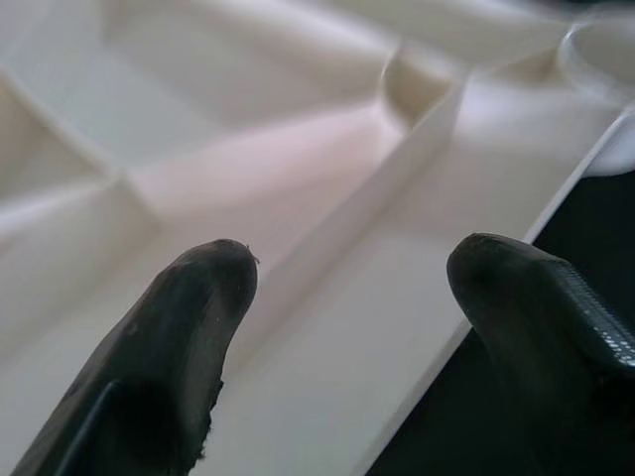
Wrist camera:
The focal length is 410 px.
how far away is point (577,416) from the camera in this shot
Reply in plain English.

Point (577,416) sits about 2.4 inches away.

Give the depth of point (533,439) relative to the camera. Reply in plain English.

That's 2.8 inches.

Need depth of point (502,299) from the camera. Reply in plain English.

The camera is 3.1 inches from point (502,299).

Please report the distance between the lens and point (525,297). Reply in plain English.

Estimated at 2.8 inches.

What distance separates point (178,312) from the camera? Reply in plain English.

I'd say 2.5 inches.

Can you measure point (502,299) to point (525,297)? Reply in plain English.

Somewhere around 0.3 inches.

